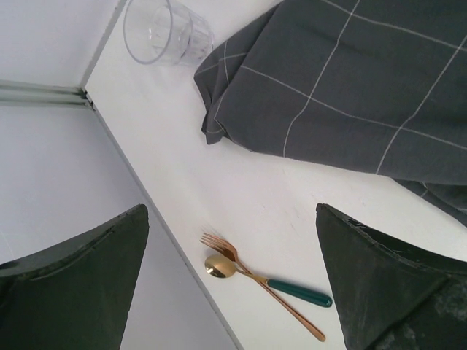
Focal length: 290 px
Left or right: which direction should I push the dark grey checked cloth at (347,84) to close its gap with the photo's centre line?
Left.
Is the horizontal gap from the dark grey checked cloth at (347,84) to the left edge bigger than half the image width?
Yes.
